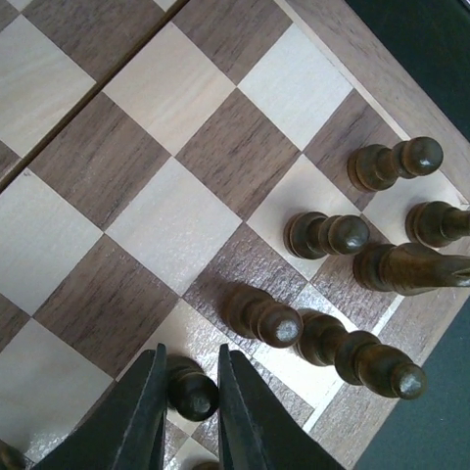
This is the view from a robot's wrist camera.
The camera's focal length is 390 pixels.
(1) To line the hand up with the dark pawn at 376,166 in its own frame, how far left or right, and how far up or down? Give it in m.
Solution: Right 0.057 m / up 0.040 m.
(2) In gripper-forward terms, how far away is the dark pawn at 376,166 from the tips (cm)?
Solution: 4.6 cm.
